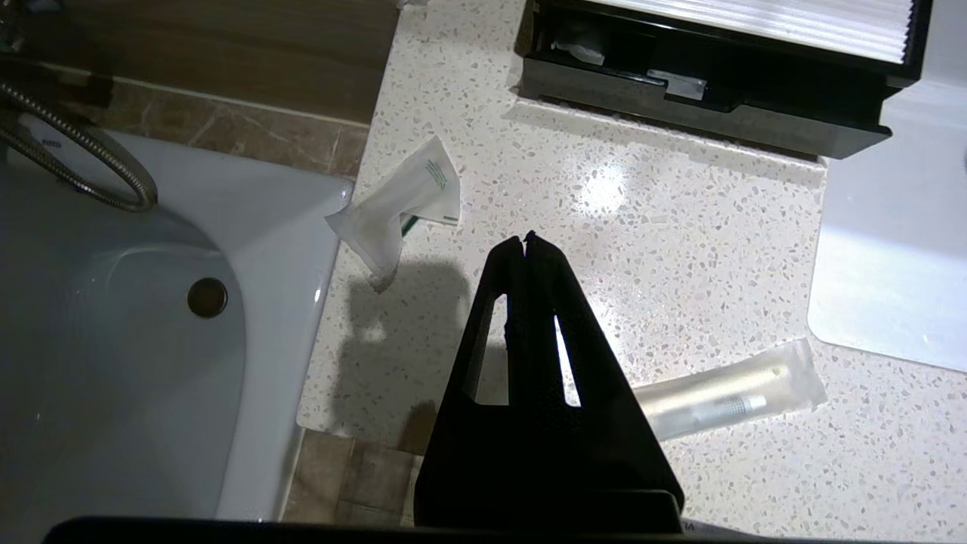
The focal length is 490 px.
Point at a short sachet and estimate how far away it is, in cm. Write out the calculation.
Pixel: (405, 202)
Edges: (353, 252), (457, 175)
Span in pixels = √((457 - 353)² + (252 - 175)²) = 129 px
True span ≈ 8.5 cm
Depth = focal length · true span / span in pixels = 490 · 8.5 / 129 = 32.3 cm
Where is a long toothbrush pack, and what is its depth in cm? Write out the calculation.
Pixel: (728, 397)
Edges: (722, 367), (739, 423)
Span in pixels = √((739 - 722)² + (423 - 367)²) = 59 px
True span ≈ 3.6 cm
Depth = focal length · true span / span in pixels = 490 · 3.6 / 59 = 29.9 cm
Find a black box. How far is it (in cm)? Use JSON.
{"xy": [703, 121], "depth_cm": 31.1}
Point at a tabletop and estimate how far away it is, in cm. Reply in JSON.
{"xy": [665, 249], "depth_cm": 32.7}
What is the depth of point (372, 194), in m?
0.33
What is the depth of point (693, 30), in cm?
27.2
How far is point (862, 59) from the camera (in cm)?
26.6
